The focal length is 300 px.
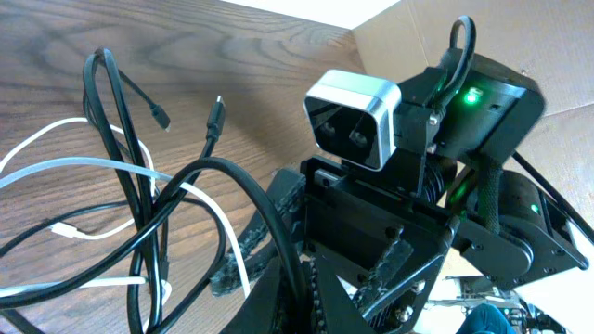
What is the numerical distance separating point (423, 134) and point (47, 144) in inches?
12.80

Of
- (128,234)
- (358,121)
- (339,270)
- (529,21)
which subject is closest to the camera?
(358,121)

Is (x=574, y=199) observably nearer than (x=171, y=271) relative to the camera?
No

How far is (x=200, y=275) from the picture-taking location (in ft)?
1.199

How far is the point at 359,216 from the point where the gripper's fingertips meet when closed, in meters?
0.078

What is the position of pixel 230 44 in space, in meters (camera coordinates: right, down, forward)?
(-0.113, -0.203, 0.498)

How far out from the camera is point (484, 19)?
2.327 ft

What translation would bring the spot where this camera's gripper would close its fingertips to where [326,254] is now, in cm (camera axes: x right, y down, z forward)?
(1.8, 2.2, 9.6)

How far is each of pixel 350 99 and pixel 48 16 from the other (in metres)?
0.350

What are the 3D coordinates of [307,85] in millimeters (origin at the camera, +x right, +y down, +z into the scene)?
(18, -175, 647)

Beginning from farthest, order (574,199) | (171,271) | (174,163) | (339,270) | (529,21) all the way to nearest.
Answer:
1. (574,199)
2. (529,21)
3. (174,163)
4. (171,271)
5. (339,270)

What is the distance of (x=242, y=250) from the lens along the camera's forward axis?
16.1 cm

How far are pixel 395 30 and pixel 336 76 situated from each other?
80.8cm

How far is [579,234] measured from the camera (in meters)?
0.223

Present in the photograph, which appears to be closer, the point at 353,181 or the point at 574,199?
the point at 353,181

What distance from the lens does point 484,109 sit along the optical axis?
17.7 cm

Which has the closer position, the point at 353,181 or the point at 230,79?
the point at 353,181

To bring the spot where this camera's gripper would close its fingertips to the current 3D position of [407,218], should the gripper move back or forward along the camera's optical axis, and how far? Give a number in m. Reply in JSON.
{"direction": "forward", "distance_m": 0.053}

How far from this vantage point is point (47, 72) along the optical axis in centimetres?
29.2

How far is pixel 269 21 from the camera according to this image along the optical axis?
597 mm

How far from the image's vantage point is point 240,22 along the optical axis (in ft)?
1.738

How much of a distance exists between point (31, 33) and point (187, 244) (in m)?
0.266

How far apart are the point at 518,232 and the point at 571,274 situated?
0.146ft

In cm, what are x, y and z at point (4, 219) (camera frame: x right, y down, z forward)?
(-24.3, 4.3, 24.6)

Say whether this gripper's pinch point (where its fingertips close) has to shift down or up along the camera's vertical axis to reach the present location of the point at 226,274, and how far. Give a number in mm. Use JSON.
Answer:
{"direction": "down", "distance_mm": 21}

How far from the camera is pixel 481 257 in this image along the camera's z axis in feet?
0.663

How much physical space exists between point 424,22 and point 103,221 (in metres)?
0.835
